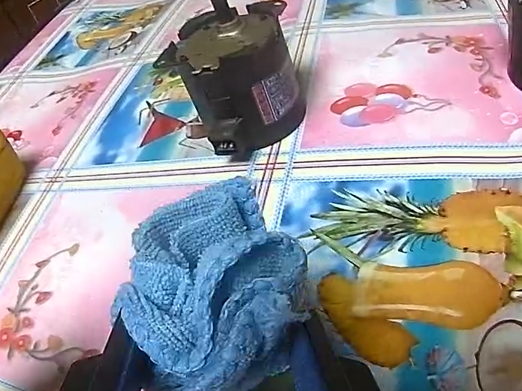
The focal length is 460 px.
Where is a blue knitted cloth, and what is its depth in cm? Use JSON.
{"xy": [206, 302], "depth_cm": 10.3}
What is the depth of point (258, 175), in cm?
23.6
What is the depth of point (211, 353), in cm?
10.0
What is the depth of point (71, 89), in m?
0.401
